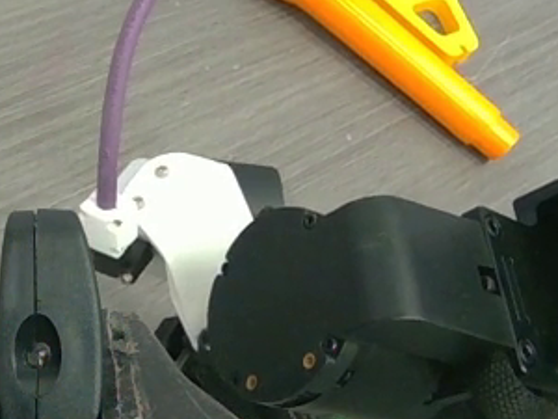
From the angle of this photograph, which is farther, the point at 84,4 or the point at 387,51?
the point at 387,51

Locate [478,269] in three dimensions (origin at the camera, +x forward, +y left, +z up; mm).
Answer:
(234, -51, -16)

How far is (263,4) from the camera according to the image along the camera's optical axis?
24.10 inches

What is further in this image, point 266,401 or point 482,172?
point 482,172

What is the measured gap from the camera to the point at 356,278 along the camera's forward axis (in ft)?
0.699

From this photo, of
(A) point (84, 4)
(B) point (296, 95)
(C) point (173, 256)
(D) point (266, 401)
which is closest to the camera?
(D) point (266, 401)

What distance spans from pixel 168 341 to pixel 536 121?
0.424 m

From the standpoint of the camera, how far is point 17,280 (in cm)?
9.7

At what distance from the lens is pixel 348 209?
0.725 feet

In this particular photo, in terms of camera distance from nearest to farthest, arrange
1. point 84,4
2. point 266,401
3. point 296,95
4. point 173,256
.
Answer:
point 266,401 → point 173,256 → point 84,4 → point 296,95

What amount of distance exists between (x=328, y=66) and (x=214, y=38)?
0.283 ft

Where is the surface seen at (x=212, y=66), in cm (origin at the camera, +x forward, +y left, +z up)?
(56.3, 4.7, 9.9)

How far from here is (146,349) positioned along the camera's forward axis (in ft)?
0.375

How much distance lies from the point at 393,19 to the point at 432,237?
40.5 centimetres

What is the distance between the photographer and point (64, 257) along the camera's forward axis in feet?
0.327

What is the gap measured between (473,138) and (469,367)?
1.287 ft

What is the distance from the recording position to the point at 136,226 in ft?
1.004

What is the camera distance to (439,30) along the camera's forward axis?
672 mm

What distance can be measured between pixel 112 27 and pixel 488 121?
266 millimetres

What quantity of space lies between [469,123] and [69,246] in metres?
0.529

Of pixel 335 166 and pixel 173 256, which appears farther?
pixel 335 166

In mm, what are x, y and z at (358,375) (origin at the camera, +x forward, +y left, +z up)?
(222, -19, -44)

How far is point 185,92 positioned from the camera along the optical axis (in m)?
0.542
